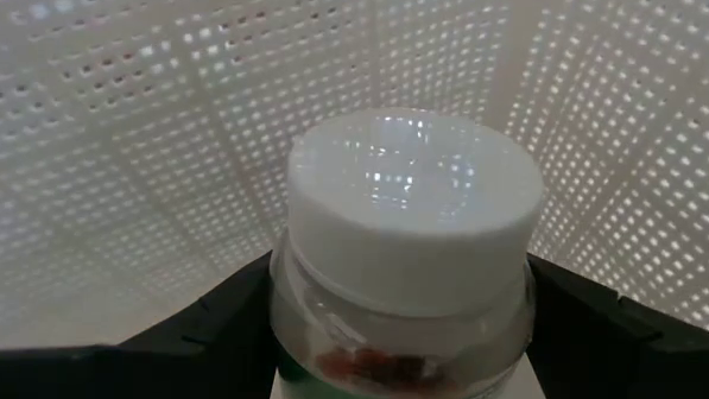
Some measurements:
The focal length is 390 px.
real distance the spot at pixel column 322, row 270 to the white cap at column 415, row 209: 0.8 in
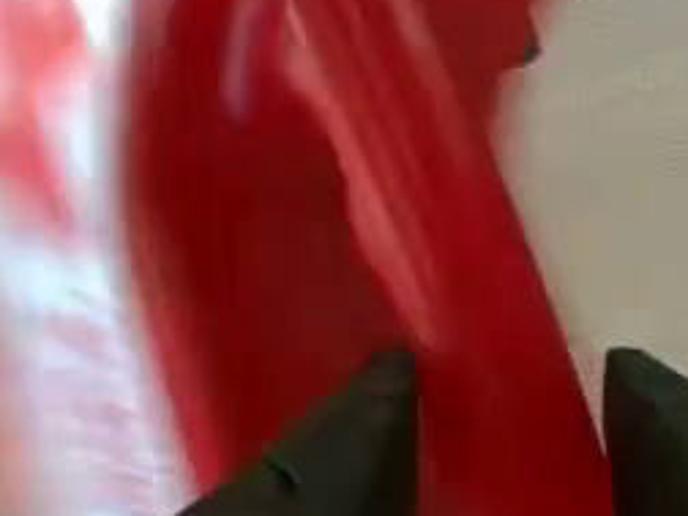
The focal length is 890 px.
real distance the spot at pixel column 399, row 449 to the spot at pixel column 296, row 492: 0.8 in
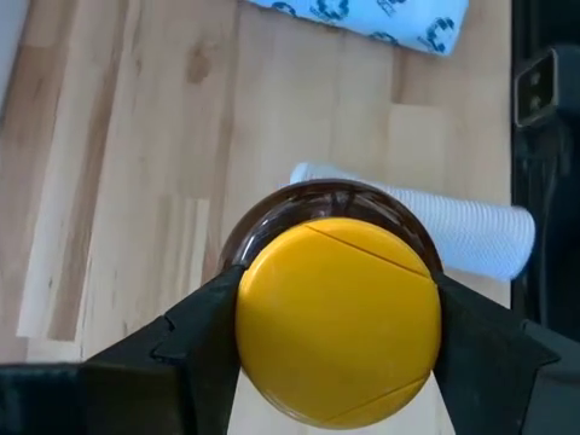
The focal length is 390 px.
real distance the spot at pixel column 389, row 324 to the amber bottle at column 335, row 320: 0.5 in
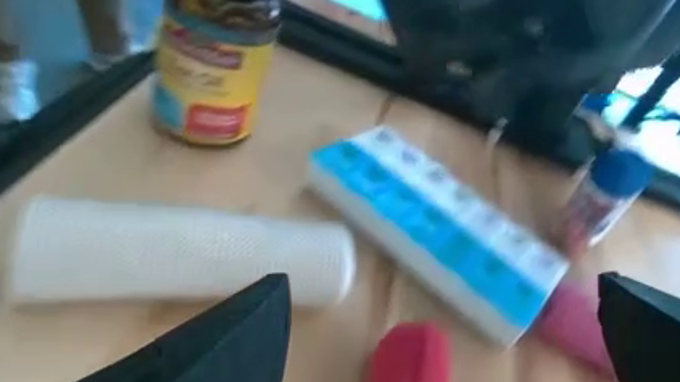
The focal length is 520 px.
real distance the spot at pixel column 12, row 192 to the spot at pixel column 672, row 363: 13.1 in
